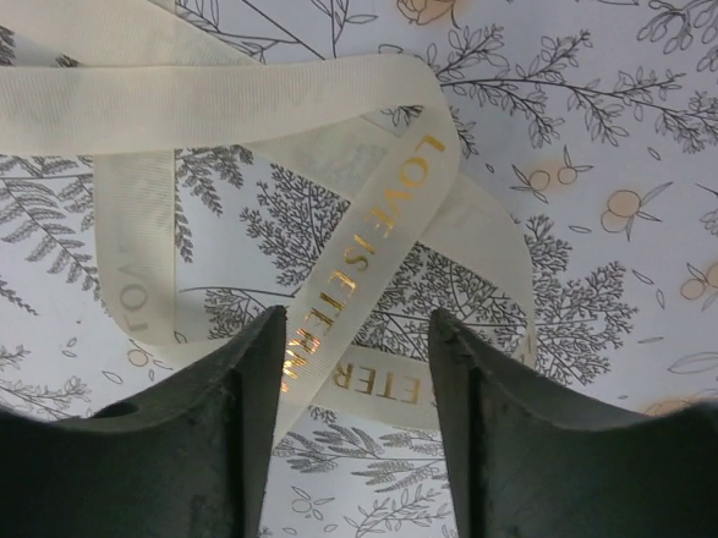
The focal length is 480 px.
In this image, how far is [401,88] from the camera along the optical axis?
0.145m

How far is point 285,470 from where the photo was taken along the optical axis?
7.92 inches

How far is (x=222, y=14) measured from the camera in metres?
0.138

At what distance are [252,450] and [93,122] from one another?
112mm

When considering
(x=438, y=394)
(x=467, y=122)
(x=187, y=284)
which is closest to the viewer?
(x=438, y=394)

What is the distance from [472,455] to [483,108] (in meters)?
0.104

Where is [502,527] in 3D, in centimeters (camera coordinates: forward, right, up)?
(7.5, 2.2, -4.0)

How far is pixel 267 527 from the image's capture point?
21.3 centimetres

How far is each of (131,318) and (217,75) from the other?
0.092m

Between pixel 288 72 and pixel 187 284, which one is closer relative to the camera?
pixel 288 72

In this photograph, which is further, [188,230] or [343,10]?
[188,230]

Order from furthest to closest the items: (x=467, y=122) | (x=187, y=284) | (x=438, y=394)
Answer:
(x=187, y=284)
(x=467, y=122)
(x=438, y=394)

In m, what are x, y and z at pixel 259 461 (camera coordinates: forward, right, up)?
(0.108, -0.022, -0.043)

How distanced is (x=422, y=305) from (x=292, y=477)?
0.313 ft

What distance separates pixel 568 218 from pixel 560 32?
0.190 feet

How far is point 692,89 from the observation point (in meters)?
0.145

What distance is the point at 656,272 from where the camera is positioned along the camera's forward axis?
167 millimetres

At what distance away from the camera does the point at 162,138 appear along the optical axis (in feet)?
0.487

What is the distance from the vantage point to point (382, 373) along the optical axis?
0.183 metres

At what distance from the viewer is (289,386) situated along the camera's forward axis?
0.592 feet

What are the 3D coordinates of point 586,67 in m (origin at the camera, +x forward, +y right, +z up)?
(0.143, 0.069, 0.061)

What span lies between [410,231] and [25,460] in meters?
0.133

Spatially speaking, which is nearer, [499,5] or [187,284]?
[499,5]
